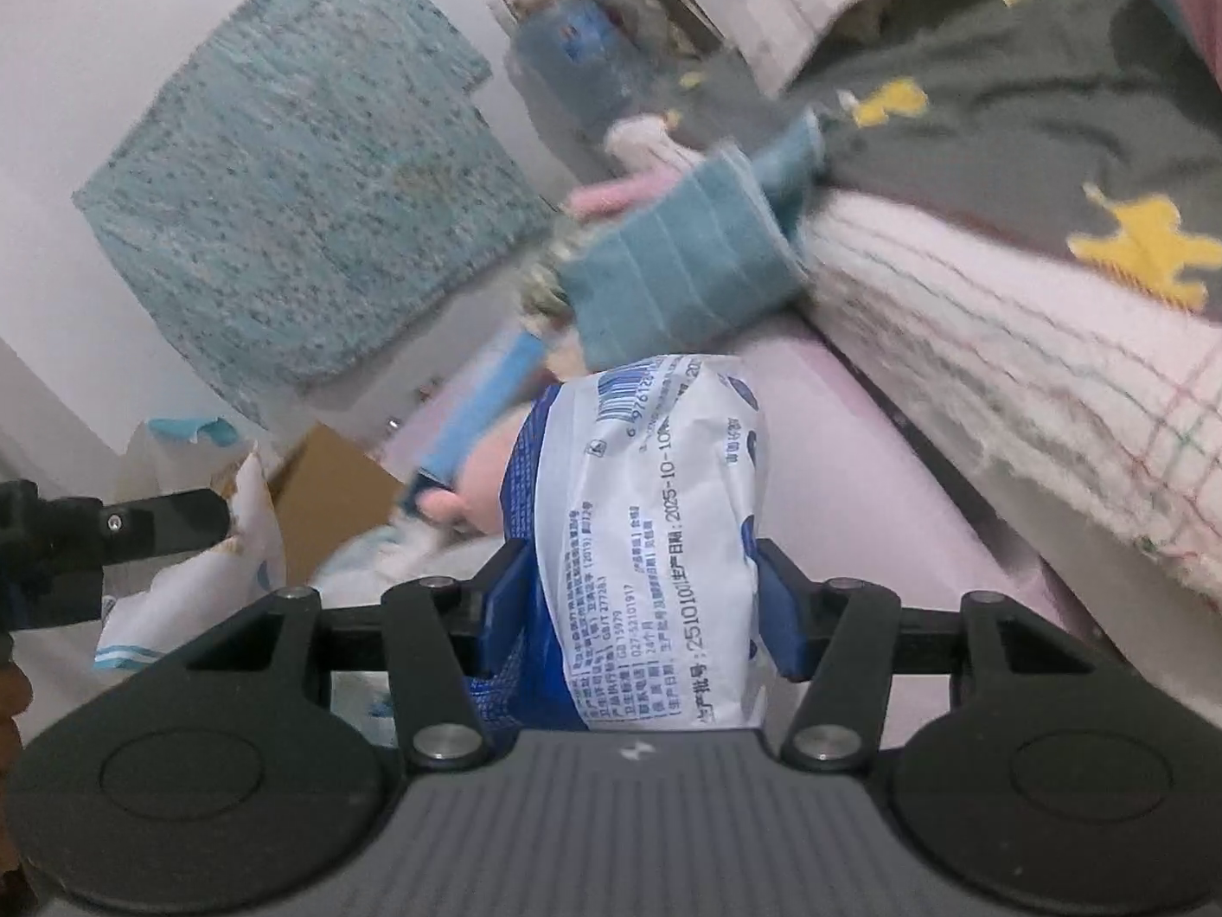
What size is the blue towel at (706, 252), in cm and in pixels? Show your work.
Physical size ≈ 16.9 cm
Edges: (577, 327), (808, 193)
Apparent size = √((808 − 577)² + (327 − 193)²) = 267 px
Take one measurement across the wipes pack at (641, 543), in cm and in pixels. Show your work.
Physical size ≈ 4.5 cm
Edges: (532, 546), (753, 540)
Apparent size = √((753 − 532)² + (546 − 540)²) = 221 px
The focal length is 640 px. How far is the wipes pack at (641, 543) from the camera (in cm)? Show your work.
Depth = focal length × physical size ÷ apparent size = 640 × 4.5 ÷ 221 = 13.0 cm
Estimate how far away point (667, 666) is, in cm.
11.5
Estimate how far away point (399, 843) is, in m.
0.043
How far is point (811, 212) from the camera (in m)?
0.359
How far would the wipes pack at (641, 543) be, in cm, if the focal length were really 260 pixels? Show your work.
Depth = focal length × physical size ÷ apparent size = 260 × 4.5 ÷ 221 = 5.3 cm
